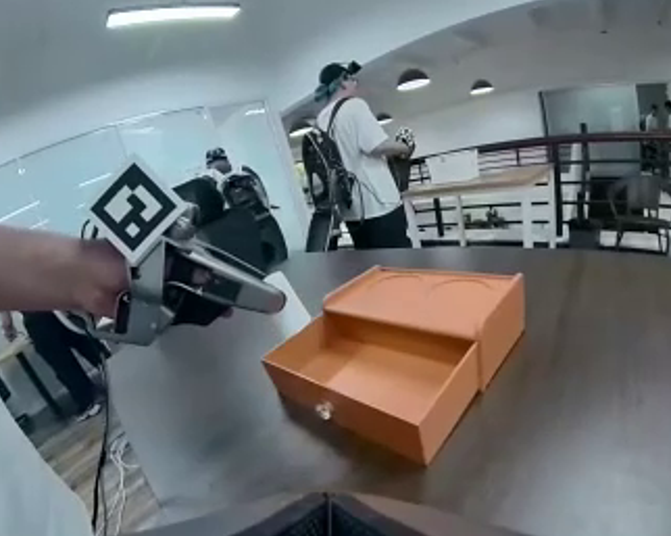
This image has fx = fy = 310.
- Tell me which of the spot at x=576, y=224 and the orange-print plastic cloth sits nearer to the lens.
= no orange-print plastic cloth in view
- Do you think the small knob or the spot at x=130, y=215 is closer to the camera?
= spot at x=130, y=215
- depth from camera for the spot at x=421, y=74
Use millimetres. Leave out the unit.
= 4325
